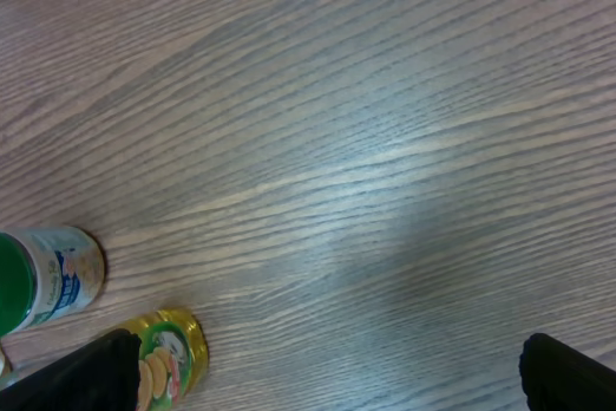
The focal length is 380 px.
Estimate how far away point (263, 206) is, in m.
0.272
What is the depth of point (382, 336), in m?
0.261
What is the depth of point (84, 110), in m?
0.290
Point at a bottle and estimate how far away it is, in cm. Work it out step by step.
Pixel: (33, 267)
Opposite edges: (31, 229), (35, 324)
Span in pixels = √((35 − 31)² + (324 − 229)²) = 95 px
Real span ≈ 6.0 cm
Distance from the camera = focal length × real span ÷ span in pixels = 380 × 6.0 ÷ 95 = 24.0 cm
